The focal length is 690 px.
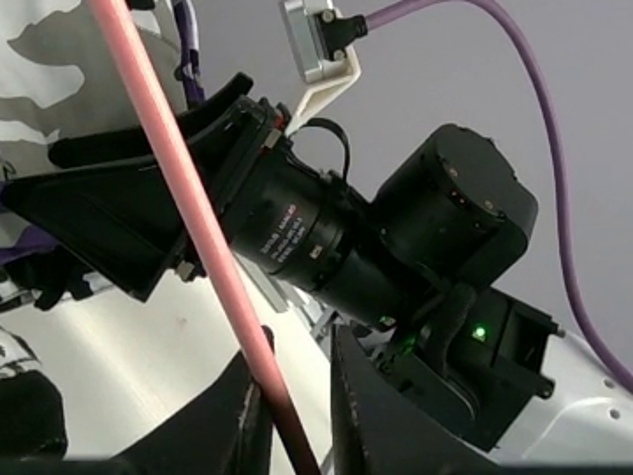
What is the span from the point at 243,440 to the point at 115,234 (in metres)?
0.24

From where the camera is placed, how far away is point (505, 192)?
335 mm

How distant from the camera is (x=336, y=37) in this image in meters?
0.33

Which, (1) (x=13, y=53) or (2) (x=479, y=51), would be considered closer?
(1) (x=13, y=53)

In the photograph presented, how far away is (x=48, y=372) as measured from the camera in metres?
0.49

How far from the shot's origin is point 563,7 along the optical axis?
549mm

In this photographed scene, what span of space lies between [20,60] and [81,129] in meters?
0.05

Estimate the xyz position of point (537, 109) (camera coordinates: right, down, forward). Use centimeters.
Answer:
(19.8, -11.4, 62.2)

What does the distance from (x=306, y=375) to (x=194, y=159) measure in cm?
44.8

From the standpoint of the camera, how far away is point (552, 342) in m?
0.38

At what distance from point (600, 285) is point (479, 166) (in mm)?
395

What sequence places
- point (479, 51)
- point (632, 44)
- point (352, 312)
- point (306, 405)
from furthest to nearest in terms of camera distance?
1. point (306, 405)
2. point (479, 51)
3. point (632, 44)
4. point (352, 312)

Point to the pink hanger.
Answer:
[148, 127]

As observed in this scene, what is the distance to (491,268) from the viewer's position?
0.34 metres

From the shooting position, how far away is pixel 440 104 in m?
0.65

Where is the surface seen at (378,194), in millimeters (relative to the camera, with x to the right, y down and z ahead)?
(31, -22, 350)

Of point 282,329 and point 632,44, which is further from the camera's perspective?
point 282,329

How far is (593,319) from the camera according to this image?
69.6cm
